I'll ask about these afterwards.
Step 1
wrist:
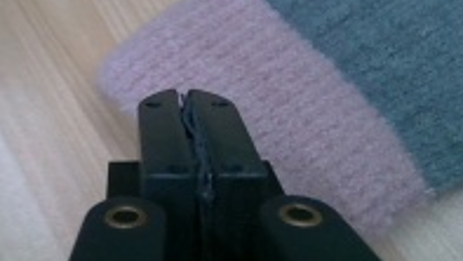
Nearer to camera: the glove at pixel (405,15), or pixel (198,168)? pixel (198,168)
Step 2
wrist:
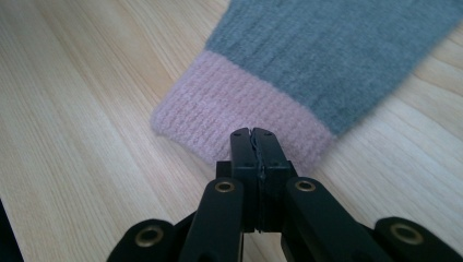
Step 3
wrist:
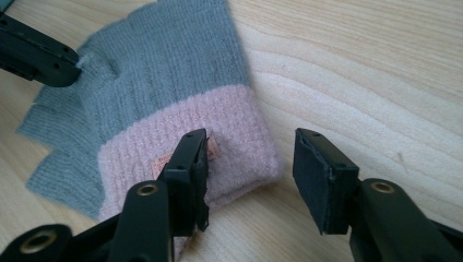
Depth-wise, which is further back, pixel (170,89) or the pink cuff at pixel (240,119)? pixel (170,89)
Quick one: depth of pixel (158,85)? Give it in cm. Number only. 14.8
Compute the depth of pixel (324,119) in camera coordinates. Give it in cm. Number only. 12.7
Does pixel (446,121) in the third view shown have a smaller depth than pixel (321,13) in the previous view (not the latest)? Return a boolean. True
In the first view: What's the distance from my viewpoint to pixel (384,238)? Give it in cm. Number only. 14.0
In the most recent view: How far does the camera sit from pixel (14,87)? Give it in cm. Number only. 19.7
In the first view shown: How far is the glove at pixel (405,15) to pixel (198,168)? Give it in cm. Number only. 9.8
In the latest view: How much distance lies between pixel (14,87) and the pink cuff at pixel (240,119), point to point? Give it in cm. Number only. 20.5
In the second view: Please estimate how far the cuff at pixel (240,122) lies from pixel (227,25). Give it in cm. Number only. 7.0
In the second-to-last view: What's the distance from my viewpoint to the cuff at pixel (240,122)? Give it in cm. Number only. 10.9
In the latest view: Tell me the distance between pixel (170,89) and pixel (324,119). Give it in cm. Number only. 9.2
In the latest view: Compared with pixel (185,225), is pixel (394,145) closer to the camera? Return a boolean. False
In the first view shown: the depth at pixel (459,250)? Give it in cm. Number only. 14.2
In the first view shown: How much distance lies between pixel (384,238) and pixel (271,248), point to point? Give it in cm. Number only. 8.0
